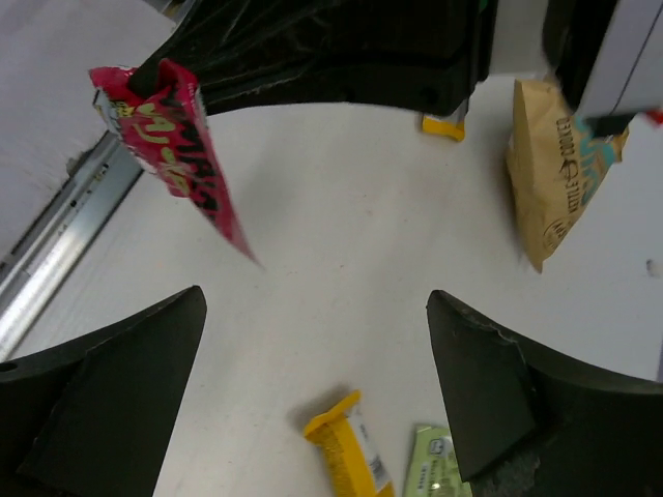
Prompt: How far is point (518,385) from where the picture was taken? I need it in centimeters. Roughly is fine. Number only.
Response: 8

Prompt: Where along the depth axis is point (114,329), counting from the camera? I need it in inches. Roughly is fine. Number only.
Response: 4

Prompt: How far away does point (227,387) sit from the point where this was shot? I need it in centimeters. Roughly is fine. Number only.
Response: 35

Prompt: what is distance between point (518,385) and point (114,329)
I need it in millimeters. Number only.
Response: 95

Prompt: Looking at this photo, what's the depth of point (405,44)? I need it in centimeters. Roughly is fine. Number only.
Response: 14

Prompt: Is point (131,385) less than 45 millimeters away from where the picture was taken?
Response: nope

